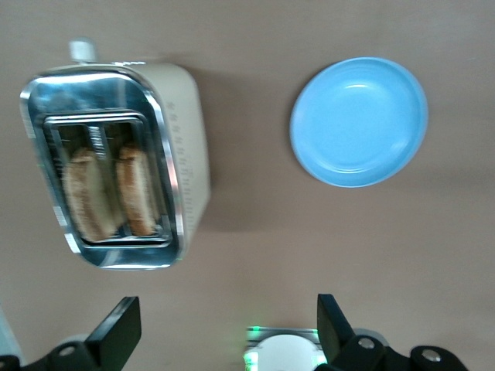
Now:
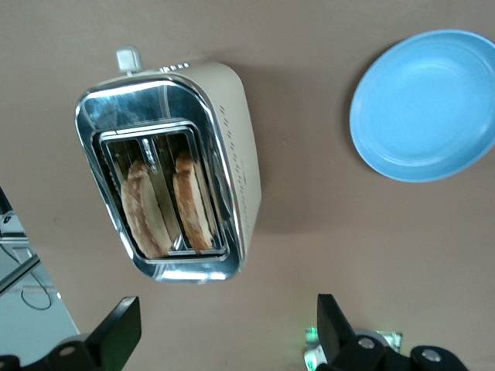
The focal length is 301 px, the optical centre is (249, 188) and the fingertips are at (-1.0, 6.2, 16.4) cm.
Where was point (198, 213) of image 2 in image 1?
[140, 198]
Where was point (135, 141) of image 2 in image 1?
[82, 127]
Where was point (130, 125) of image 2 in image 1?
[79, 111]
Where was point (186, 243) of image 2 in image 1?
[129, 230]
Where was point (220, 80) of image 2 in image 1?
[174, 80]
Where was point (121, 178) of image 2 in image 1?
[67, 161]
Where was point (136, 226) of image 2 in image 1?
[78, 206]
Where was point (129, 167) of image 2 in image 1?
[75, 151]
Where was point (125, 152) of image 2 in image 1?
[75, 138]
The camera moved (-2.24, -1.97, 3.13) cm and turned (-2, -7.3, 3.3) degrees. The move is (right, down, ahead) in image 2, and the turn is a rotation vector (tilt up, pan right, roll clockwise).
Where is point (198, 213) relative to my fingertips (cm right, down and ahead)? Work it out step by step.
Same point in image 1: (140, 198)
Lens distortion: small
Without the rotation = (140, 198) rotated by (2, 7.3, -3.3) degrees = (182, 192)
Disparity in y = 192 - 213 = -21 px
Pixels from centre = 192 - 188 = 4 px
Depth = (focal length * move down - pixels from centre * move ahead) / disparity = (301 * (-1.97) - 4 * 3.13) / (-21) = (-592.97 - 12.52) / (-21) = -605.49 / (-21) = 28.8 cm
Right of the camera = (x - centre x) * depth / focal length = (198 - 249) * 28.8 / 301 = -4.9 cm
Down from the camera = (y - centre y) * depth / focal length = (213 - 188) * 28.8 / 301 = 2.4 cm
From the fingertips = (right, down, depth) - fingertips = (-4.9, 2.4, 28.8) - (-1.0, 6.2, 16.4) = (-3.9, -3.8, 12.4) cm
Between the fingers? no
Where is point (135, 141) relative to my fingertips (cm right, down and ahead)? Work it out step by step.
Same point in image 1: (82, 127)
Lens distortion: small
Without the rotation = (82, 127) rotated by (2, 7.3, -3.3) degrees = (125, 128)
Disparity in y = 128 - 141 = -13 px
Pixels from centre = 128 - 188 = -60 px
Depth = (focal length * move down - pixels from centre * move ahead) / disparity = (301 * (-1.97) - (-60) * 3.13) / (-13) = (-592.97 - (-187.8)) / (-13) = -405.17 / (-13) = 31.2 cm
Right of the camera = (x - centre x) * depth / focal length = (135 - 249) * 31.2 / 301 = -11.8 cm
Down from the camera = (y - centre y) * depth / focal length = (141 - 188) * 31.2 / 301 = -4.9 cm
From the fingertips = (right, down, depth) - fingertips = (-11.8, -4.9, 31.2) - (-1.0, 6.2, 16.4) = (-10.8, -11.1, 14.8) cm
Between the fingers? no
